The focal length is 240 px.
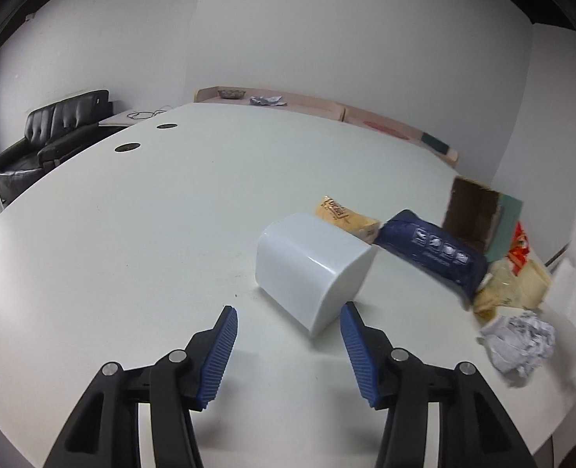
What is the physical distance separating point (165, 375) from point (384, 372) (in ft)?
0.238

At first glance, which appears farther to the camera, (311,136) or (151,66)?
(151,66)

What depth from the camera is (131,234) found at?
0.185 meters

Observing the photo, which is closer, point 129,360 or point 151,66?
point 129,360

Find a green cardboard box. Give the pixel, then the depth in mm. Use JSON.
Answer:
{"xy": [474, 218], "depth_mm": 277}

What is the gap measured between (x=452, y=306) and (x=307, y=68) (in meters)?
1.591

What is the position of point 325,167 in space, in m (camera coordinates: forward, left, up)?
(0.407, -0.066, 0.117)

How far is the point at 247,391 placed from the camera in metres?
0.105

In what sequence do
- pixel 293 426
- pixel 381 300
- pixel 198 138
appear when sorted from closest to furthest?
pixel 293 426 → pixel 381 300 → pixel 198 138

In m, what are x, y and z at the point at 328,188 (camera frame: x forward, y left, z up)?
(0.333, -0.057, 0.065)

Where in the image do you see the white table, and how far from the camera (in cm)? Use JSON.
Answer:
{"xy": [134, 242], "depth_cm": 17.7}

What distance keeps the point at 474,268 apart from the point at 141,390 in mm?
261

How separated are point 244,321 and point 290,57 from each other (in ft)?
5.343

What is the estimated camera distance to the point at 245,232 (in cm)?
21.5

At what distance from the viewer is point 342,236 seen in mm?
142

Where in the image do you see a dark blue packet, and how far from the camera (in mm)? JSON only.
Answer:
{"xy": [431, 250], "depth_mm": 214}

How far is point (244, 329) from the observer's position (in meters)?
0.136

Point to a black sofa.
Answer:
(56, 132)

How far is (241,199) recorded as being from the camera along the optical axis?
0.263 meters

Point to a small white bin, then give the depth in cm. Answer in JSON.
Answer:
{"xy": [314, 269], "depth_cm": 12.2}

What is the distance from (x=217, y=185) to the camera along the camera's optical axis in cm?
28.3

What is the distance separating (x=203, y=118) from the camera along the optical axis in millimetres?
630

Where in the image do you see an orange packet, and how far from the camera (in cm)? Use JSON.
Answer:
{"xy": [345, 218], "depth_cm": 20.3}
